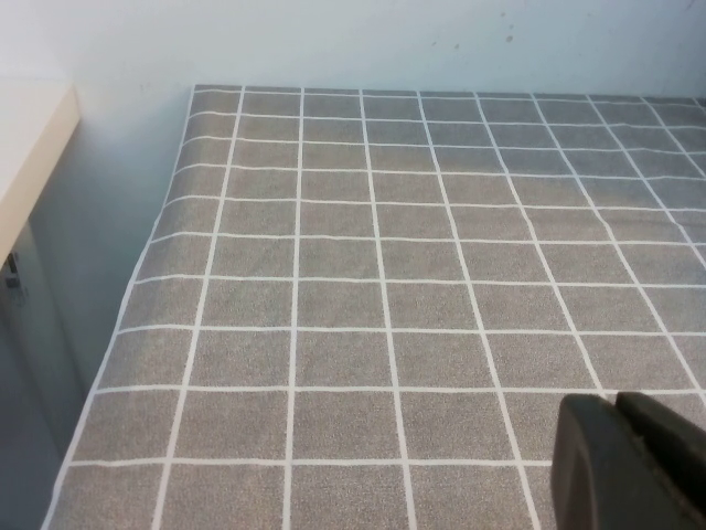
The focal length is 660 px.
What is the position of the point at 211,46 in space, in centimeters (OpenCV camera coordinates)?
(-10.2, -16.9, 49.8)

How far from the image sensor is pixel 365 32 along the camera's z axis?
0.503 m

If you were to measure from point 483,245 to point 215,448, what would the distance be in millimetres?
194

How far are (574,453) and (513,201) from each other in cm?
33.4

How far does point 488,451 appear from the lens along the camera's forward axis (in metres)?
0.272

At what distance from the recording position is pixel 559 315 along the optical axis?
1.109ft

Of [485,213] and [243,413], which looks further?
[485,213]

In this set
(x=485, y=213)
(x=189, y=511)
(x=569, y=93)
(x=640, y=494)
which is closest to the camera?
(x=640, y=494)

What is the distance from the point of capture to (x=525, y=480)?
26.2 centimetres

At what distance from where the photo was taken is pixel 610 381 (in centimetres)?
30.5

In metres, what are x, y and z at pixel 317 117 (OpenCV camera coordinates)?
(-0.023, -0.115, 0.490)

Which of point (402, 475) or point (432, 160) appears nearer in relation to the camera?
point (402, 475)

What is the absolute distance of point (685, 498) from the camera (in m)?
0.081

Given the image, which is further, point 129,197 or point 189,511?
point 129,197

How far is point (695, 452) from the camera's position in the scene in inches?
3.48

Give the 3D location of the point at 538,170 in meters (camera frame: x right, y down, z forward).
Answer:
(0.128, -0.069, 0.449)

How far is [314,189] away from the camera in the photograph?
0.417 m

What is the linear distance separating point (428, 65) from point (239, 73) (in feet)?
0.481

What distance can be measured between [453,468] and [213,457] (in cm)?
9.5

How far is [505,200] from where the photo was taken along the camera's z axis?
0.419 metres

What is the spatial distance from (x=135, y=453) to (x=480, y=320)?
6.73 inches

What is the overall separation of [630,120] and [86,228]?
45.7 cm

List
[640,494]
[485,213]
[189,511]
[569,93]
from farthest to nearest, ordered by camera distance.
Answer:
1. [569,93]
2. [485,213]
3. [189,511]
4. [640,494]
